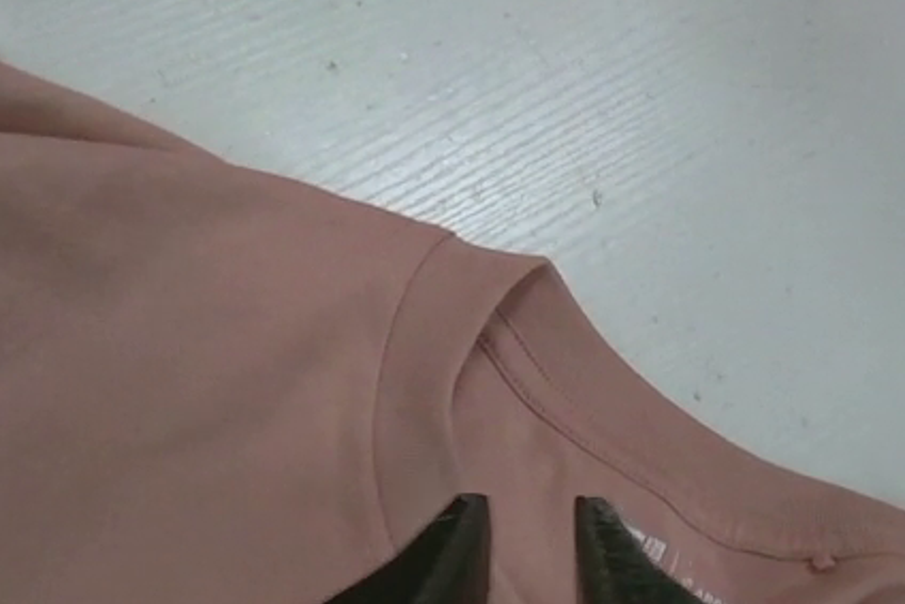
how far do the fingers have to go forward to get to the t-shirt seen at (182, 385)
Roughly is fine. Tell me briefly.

About 49 mm.

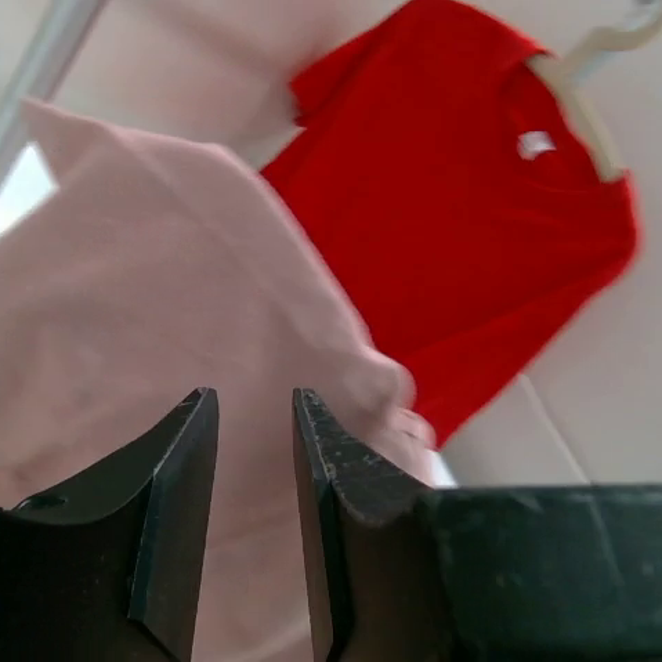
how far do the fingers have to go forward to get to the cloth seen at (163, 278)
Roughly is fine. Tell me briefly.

About 32 mm.

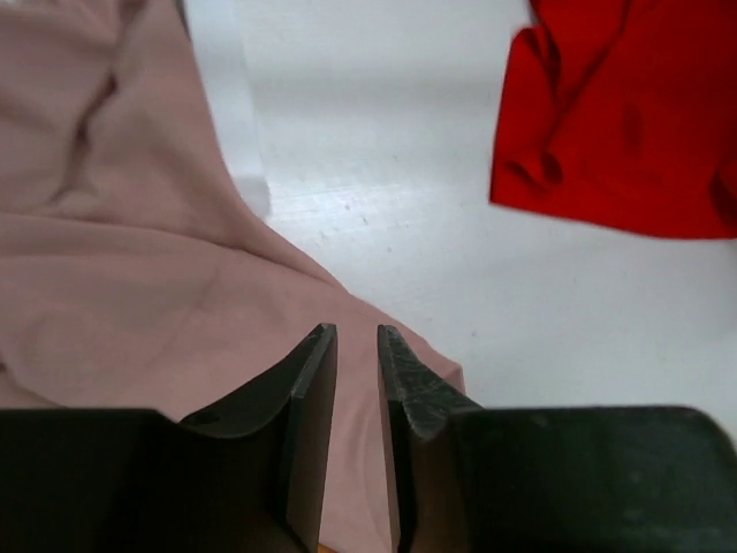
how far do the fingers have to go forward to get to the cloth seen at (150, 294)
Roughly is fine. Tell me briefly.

About 58 mm.

